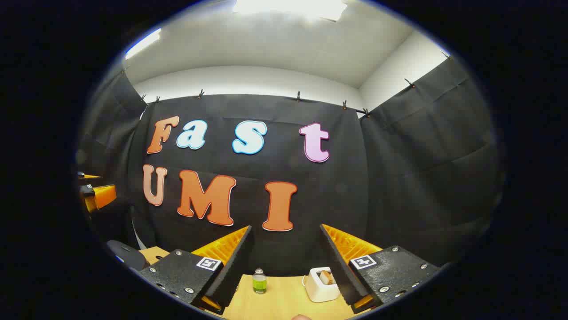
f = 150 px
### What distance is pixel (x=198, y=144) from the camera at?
0.747 m

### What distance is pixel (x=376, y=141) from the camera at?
0.965 m

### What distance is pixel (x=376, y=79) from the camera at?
1.628 m

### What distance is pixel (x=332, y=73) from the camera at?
1.979 m

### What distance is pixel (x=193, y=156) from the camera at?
0.720 m

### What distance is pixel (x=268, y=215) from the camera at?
0.715 m

